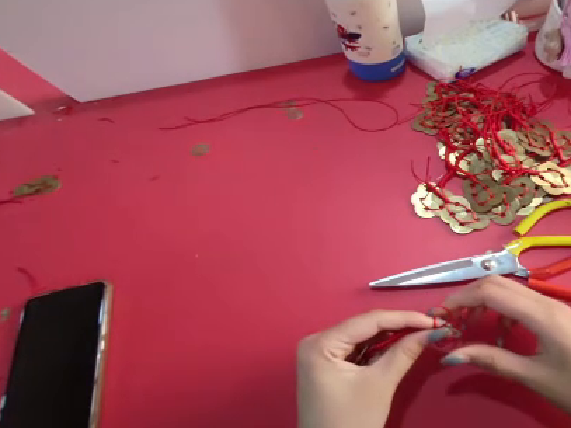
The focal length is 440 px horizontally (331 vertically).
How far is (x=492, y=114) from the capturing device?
1.354ft

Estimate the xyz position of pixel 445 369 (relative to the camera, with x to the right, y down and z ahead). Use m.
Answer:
(0.124, 0.154, 0.370)

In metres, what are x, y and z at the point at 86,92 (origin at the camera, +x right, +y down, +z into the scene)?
(-0.264, -0.220, 0.641)

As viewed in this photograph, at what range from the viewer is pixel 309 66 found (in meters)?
0.56

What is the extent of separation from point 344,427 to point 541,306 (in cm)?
14.8

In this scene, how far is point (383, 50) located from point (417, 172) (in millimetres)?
190

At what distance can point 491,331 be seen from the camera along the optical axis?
34.1 cm

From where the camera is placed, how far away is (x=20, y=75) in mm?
722

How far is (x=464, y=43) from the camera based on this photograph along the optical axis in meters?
0.44

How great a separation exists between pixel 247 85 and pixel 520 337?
1.587ft

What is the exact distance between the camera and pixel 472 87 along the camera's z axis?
0.46m

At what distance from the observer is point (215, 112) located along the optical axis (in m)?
0.58

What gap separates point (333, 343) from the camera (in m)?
0.31

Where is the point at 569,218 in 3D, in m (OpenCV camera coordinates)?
(0.254, 0.012, 0.372)

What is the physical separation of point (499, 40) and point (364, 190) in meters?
0.29

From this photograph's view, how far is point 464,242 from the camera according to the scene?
0.40 metres
